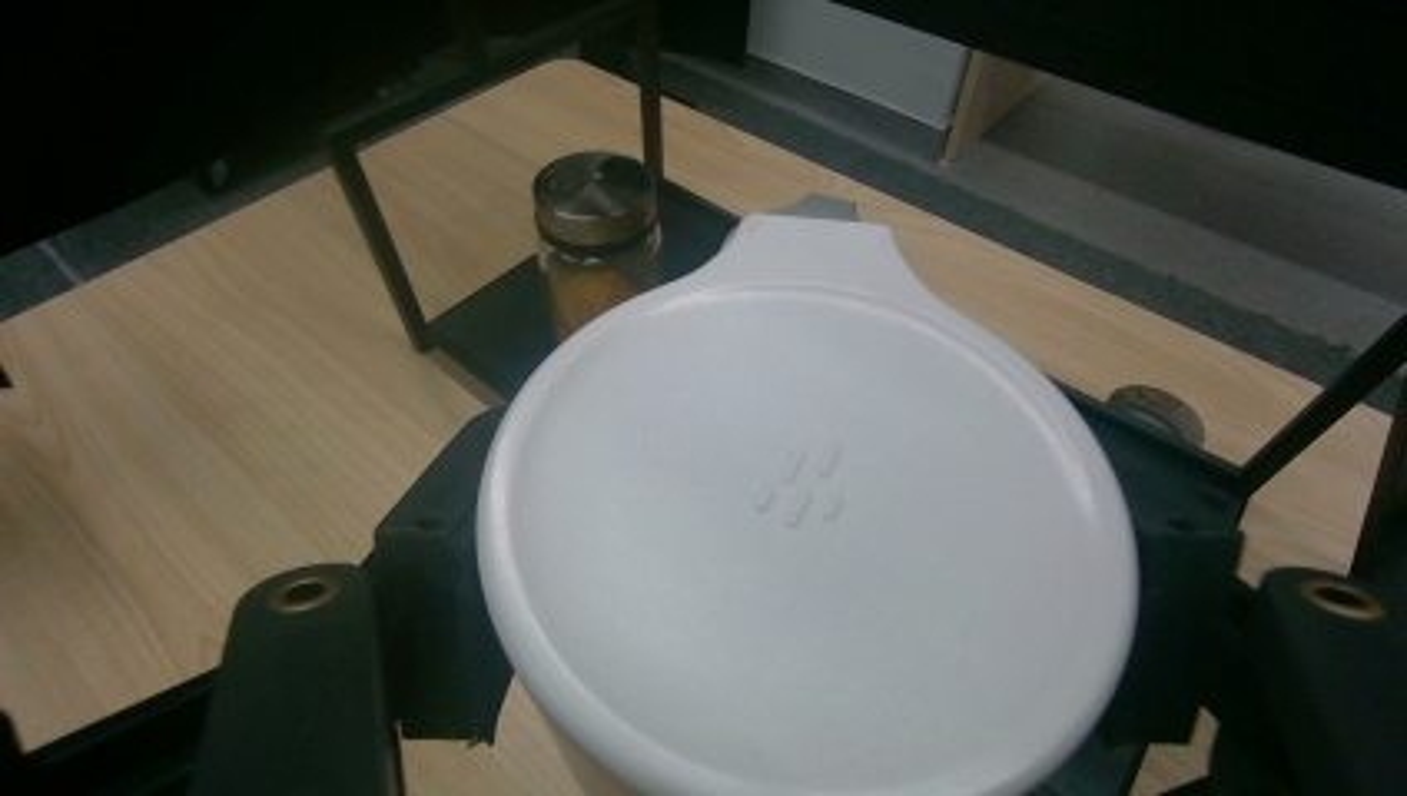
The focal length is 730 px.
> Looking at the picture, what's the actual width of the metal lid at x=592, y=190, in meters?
Looks like 0.054 m.
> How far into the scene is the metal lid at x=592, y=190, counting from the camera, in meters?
Around 0.329 m.
